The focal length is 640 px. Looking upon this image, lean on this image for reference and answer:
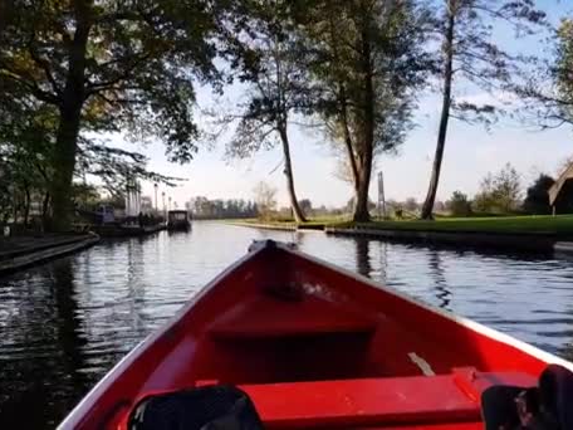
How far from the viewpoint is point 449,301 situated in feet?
27.8

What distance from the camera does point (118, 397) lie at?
256 centimetres

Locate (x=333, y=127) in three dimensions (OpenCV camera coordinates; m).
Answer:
(2.77, -5.16, 38.09)

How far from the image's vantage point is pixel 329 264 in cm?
593

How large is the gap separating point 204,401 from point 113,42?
75.3 feet

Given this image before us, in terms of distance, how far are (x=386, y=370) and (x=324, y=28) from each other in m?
28.0

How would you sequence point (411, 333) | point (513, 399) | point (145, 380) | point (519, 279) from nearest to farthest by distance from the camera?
point (513, 399), point (145, 380), point (411, 333), point (519, 279)

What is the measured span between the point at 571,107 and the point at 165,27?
54.2 ft

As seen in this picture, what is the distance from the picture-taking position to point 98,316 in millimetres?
8049

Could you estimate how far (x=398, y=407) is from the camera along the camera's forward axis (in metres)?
2.38

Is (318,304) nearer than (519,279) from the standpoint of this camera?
Yes

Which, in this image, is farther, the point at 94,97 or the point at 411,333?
the point at 94,97

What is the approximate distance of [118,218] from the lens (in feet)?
170

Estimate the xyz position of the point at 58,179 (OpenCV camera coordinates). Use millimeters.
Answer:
(-8480, -1332, 23503)

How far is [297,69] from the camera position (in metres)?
32.0

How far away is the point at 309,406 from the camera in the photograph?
2.42 metres

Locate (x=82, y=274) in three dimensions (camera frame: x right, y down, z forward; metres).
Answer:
(-4.37, 1.28, 13.57)

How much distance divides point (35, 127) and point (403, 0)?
1987 cm

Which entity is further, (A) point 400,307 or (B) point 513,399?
(A) point 400,307

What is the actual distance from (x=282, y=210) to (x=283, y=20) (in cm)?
4894

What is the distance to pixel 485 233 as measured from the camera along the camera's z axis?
18.0m

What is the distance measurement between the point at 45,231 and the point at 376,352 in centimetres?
2612

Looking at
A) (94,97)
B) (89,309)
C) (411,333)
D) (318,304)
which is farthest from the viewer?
(94,97)
